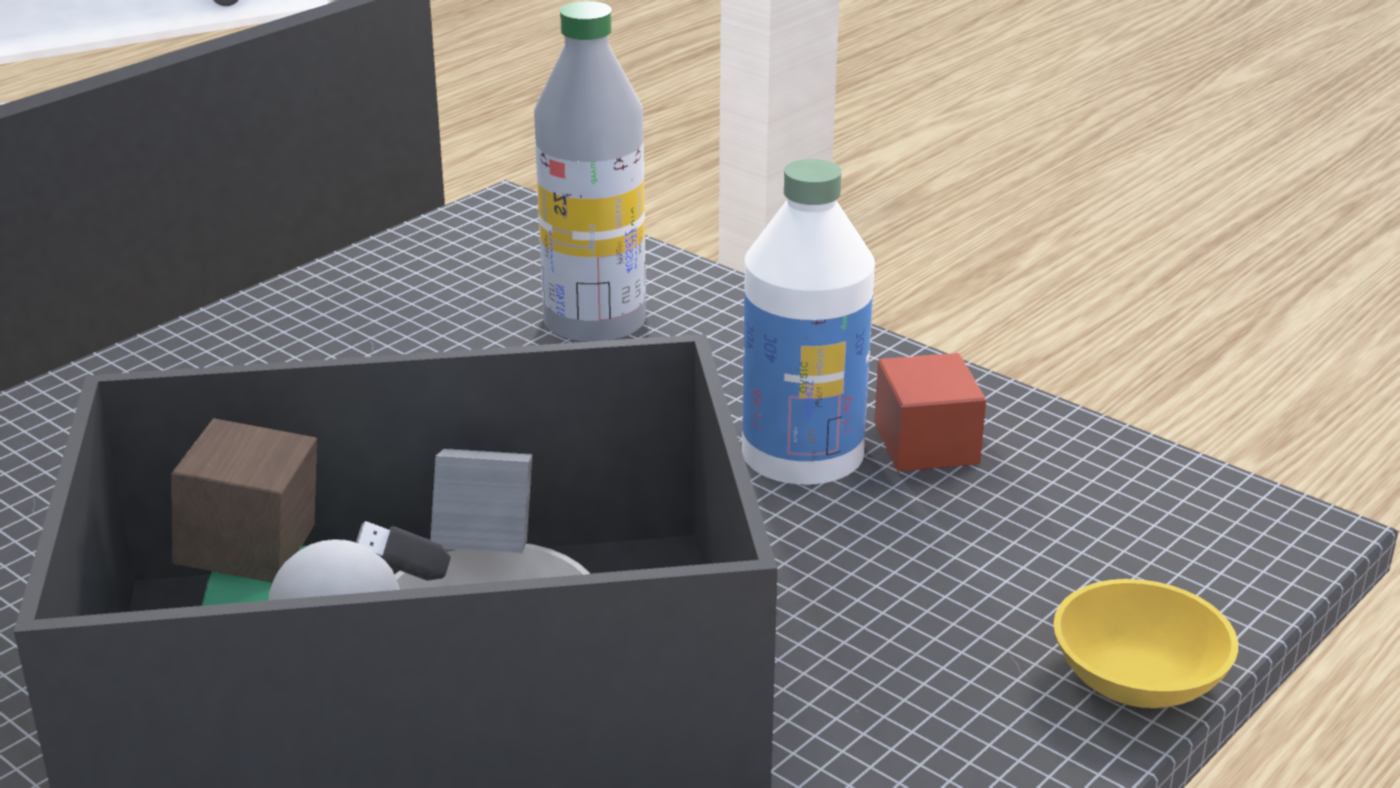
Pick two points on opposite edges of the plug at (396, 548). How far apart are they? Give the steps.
True size: about 4.2 cm
Edges: (359, 534), (447, 567)
Apparent size = sqrt((447 - 359)^2 + (567 - 534)^2) = 94 px
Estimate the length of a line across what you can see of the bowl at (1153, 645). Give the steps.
True size: about 8.3 cm
Edges: (1054, 625), (1233, 661)
Apparent size = sqrt((1233 - 1054)^2 + (661 - 625)^2) = 183 px
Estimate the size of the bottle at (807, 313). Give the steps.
True size: about 18.0 cm
Edges: (802, 483), (813, 159)
Apparent size = sqrt((813 - 802)^2 + (483 - 159)^2) = 324 px
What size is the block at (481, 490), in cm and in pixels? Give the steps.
True size: about 4.6 cm
Edges: (478, 550), (484, 452)
Apparent size = sqrt((484 - 478)^2 + (550 - 452)^2) = 98 px
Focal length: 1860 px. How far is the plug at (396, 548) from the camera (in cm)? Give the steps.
Distance from the camera = focal length * true size / apparent size = 1860 * 4.2 / 94 = 83.1 cm
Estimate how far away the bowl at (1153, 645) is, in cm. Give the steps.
Distance from the camera = focal length * true size / apparent size = 1860 * 8.3 / 183 = 84.4 cm
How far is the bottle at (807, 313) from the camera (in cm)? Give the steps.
Distance from the camera = focal length * true size / apparent size = 1860 * 18.0 / 324 = 103.3 cm
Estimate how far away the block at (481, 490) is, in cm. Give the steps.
Distance from the camera = focal length * true size / apparent size = 1860 * 4.6 / 98 = 87.3 cm
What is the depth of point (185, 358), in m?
1.146
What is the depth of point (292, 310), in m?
1.200
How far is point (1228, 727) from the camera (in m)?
0.878
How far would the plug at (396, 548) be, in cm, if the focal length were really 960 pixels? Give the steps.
Distance from the camera = focal length * true size / apparent size = 960 * 4.2 / 94 = 42.9 cm
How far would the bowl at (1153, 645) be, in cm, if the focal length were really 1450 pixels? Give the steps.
Distance from the camera = focal length * true size / apparent size = 1450 * 8.3 / 183 = 65.8 cm
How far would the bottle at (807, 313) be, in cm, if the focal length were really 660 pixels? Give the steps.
Distance from the camera = focal length * true size / apparent size = 660 * 18.0 / 324 = 36.7 cm
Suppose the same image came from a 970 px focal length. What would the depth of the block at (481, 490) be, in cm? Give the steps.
Distance from the camera = focal length * true size / apparent size = 970 * 4.6 / 98 = 45.5 cm
